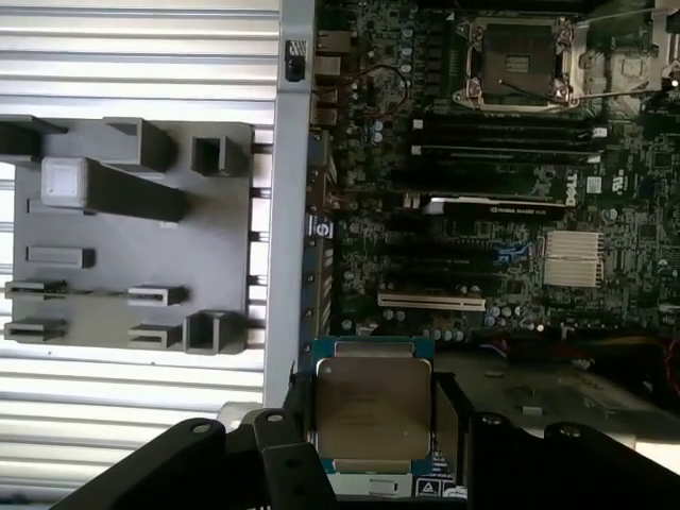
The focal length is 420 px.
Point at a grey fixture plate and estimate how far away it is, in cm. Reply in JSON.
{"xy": [197, 254], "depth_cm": 37.6}
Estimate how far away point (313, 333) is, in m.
0.246
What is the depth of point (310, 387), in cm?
15.3
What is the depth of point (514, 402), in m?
0.240
